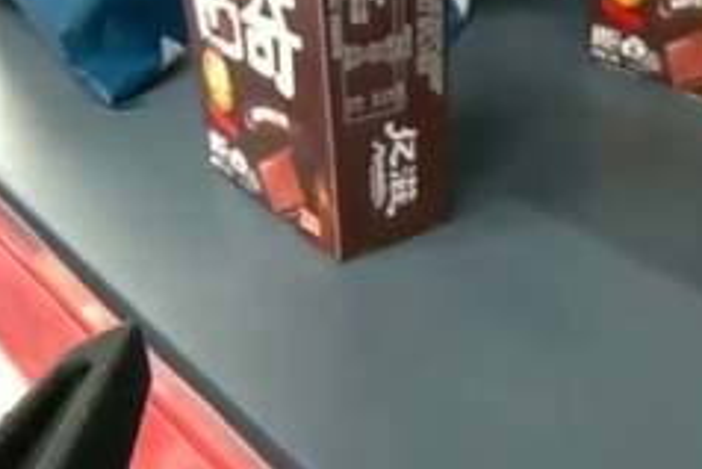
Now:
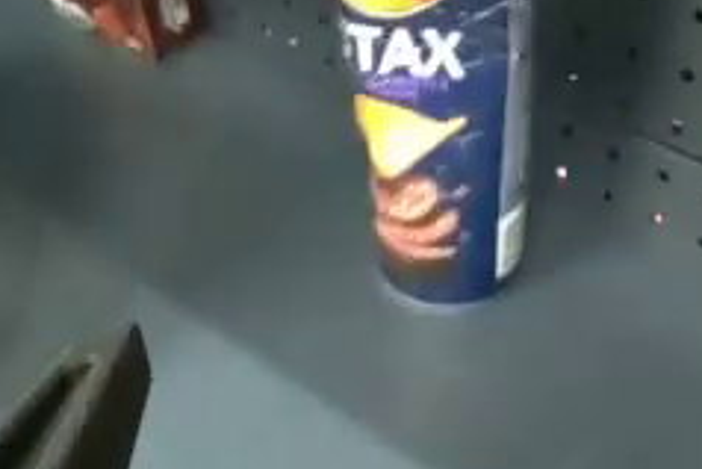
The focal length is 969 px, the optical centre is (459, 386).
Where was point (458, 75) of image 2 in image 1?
out of view
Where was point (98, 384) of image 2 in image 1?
on the gripper
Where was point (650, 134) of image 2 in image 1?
out of view
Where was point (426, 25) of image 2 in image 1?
out of view
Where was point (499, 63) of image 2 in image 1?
out of view
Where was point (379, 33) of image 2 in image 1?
out of view
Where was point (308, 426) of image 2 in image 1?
out of view
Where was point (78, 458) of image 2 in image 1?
on the gripper
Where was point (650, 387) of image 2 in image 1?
out of view
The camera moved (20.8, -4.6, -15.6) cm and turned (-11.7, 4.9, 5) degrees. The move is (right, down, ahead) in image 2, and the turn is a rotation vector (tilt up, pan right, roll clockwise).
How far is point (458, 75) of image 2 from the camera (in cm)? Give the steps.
In image 1: out of view, so can't triangulate
Depth by eye ≈ 32.6 cm
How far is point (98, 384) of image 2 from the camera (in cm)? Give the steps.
In image 1: it moves with the camera, so can't triangulate
Depth by eye ≈ 10.8 cm
